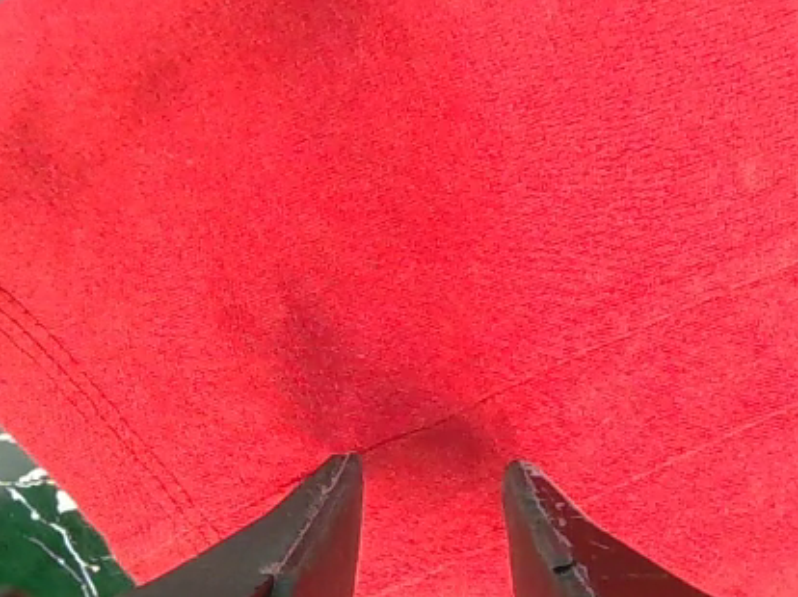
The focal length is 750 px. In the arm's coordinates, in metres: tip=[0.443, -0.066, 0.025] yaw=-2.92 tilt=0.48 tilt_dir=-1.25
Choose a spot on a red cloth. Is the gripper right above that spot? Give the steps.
Red cloth: pixel (660, 208)
Where the gripper would land: (434, 467)
Error right in the image ≈ 0.040 m
Error up in the image ≈ 0.054 m
Image right, in the arm's axes = (cos(yaw), sin(yaw)) = (cos(-2.92), sin(-2.92)) = (-0.976, -0.220)
Image up, in the arm's axes = (-sin(yaw), cos(yaw)) = (0.220, -0.976)
Move = error right * image right + error up * image up = 0.040 * (-0.976, -0.220) + 0.054 * (0.220, -0.976) = (-0.027, -0.062) m
Goal = tip + move = (0.443, -0.066) + (-0.027, -0.062) = (0.416, -0.128) m
Distance to move = sqrt((-0.027)^2 + (-0.062)^2) = 0.068 m
Lined up (within 0.02 m)? 0.068 >= 0.02, so no
